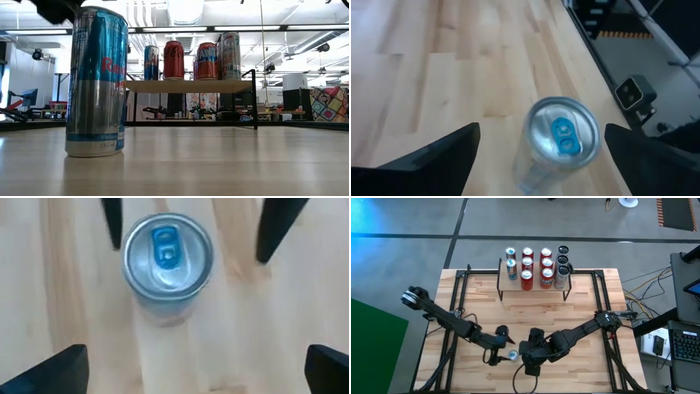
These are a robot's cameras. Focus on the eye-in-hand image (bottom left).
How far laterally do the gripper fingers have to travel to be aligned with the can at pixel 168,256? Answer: Something like 0.6 in left.
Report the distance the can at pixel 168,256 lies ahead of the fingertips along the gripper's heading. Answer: That'd be 3.9 in.
